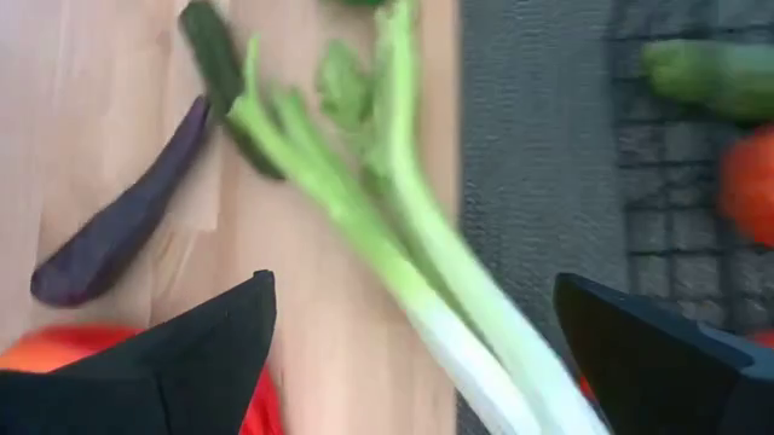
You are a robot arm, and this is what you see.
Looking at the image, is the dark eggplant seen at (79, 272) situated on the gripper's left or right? left
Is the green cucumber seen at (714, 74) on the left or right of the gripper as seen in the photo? right
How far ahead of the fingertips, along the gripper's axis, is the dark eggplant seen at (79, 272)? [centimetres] 12.2 cm
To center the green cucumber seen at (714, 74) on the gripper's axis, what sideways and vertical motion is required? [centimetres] right by 17.5 cm; up by 5.6 cm
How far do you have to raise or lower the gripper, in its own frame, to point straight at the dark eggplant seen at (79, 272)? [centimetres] down by 6.1 cm
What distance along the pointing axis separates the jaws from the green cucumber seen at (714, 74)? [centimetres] 13.9 cm
